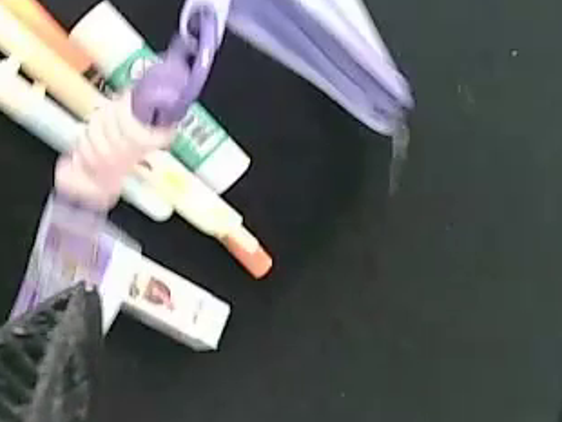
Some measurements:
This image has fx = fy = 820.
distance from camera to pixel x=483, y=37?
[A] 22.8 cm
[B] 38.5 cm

[B] 38.5 cm

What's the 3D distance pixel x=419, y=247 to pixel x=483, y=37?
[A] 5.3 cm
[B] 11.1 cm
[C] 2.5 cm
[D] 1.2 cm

[B] 11.1 cm

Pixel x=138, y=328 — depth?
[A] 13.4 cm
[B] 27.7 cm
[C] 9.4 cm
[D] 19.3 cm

[B] 27.7 cm

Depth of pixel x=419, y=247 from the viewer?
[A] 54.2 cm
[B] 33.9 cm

[B] 33.9 cm

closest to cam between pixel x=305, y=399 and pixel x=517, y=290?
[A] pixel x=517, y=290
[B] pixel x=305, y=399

[B] pixel x=305, y=399

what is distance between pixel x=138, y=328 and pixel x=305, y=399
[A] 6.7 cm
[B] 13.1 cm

[A] 6.7 cm

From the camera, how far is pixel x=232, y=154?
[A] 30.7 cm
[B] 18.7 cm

[A] 30.7 cm

